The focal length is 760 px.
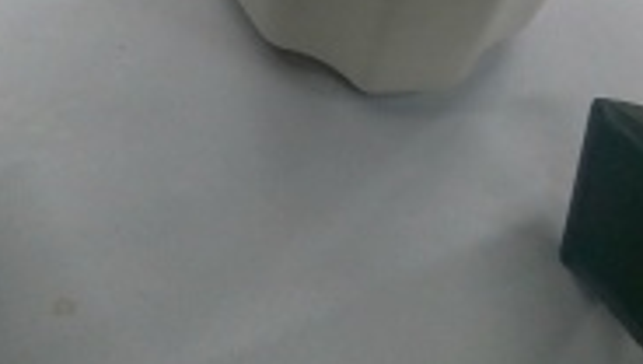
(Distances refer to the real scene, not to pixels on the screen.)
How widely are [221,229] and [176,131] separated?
0.016 m

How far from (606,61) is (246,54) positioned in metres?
0.057

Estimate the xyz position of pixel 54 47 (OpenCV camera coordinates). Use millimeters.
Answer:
(-41, -20, 110)

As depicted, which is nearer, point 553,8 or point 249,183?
point 249,183

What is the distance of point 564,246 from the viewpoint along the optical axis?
10.9cm

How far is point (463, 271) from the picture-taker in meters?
0.108

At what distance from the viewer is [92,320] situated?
9.6cm

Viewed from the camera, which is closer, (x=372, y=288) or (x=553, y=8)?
(x=372, y=288)

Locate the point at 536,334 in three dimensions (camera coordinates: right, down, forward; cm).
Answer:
(2.8, 2.0, 10.6)

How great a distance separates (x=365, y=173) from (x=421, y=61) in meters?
0.018

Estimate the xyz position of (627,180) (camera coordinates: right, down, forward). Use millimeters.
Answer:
(32, 0, 86)

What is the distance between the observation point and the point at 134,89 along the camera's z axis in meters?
0.110

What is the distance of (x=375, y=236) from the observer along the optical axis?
0.352ft

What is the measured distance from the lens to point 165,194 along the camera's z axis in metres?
0.104

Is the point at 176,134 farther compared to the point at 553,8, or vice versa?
the point at 553,8

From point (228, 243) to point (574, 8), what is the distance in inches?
2.74

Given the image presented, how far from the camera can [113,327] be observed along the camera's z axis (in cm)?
9.6

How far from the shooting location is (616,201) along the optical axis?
87 mm

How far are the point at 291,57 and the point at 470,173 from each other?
0.031m

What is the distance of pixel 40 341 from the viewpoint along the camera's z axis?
9.4 centimetres
